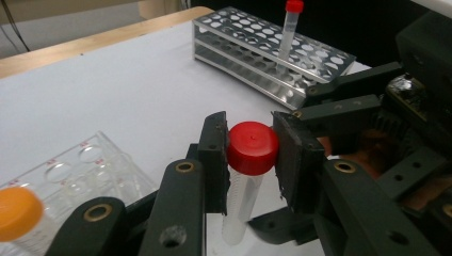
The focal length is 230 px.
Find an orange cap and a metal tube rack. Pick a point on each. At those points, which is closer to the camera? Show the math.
Orange cap: pixel (20, 205), depth ≈ 10.0 cm
Metal tube rack: pixel (236, 38), depth ≈ 34.6 cm
Comparison: 10.0 < 34.6
Closer to the camera: orange cap
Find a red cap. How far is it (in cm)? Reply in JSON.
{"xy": [253, 139], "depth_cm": 8.8}
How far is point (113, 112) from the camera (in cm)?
31.4
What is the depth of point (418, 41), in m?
0.10
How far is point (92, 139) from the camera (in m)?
0.19
